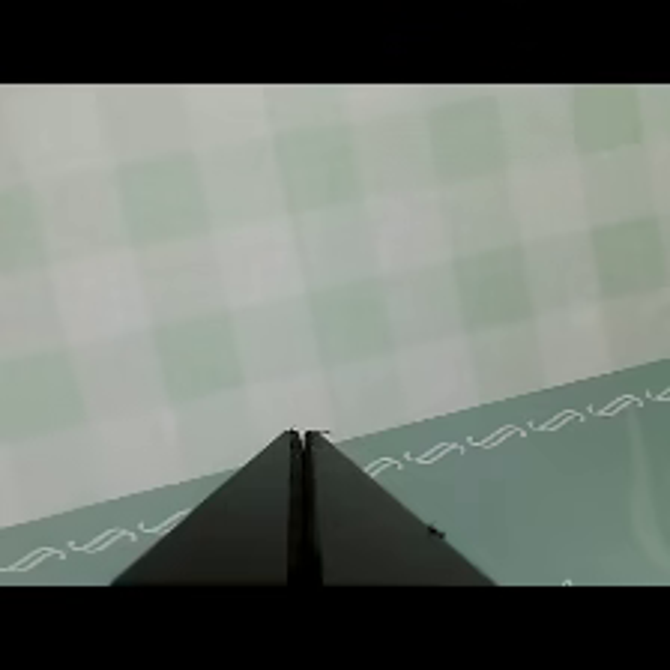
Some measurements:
The 3D distance between the spot at pixel 566,163 and the spot at pixel 393,174 comes to 10 cm.
Along the camera's viewing axis, the spot at pixel 393,174 is 37 cm out.
The range from the camera to the spot at pixel 566,163 is 38 cm.
